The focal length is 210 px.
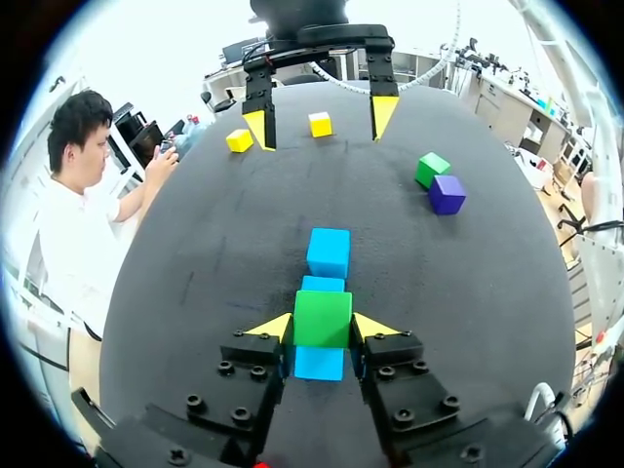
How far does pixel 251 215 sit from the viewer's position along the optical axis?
0.227 meters

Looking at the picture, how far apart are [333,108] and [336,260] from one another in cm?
35.2

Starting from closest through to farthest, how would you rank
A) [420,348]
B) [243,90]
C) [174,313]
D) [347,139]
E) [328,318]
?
[420,348]
[328,318]
[174,313]
[347,139]
[243,90]

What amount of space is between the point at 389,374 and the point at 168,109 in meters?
2.505

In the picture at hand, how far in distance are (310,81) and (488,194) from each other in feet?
4.974

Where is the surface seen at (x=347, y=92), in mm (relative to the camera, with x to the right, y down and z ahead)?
(65, -368, 418)

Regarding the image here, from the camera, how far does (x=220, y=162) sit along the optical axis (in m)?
0.303

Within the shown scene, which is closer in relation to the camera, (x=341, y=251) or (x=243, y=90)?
(x=341, y=251)

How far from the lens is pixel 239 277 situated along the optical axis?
0.612 feet

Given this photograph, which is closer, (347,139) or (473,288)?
(473,288)

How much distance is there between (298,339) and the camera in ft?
0.312

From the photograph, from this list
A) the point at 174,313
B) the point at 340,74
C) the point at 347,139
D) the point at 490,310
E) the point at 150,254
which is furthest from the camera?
the point at 340,74

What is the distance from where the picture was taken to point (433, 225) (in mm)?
191

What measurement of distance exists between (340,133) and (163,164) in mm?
589

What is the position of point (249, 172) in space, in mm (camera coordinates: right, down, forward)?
(-105, -96, 273)

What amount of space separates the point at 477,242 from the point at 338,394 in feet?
0.649

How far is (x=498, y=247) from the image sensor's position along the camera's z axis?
0.166 m

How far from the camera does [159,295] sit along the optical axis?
182 mm

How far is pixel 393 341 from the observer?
0.072m

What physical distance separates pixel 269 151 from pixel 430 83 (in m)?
2.865

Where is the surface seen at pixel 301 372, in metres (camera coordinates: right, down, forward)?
(-0.013, 0.086, 0.111)

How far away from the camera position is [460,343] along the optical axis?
0.416 ft

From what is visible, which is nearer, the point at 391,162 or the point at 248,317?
the point at 248,317
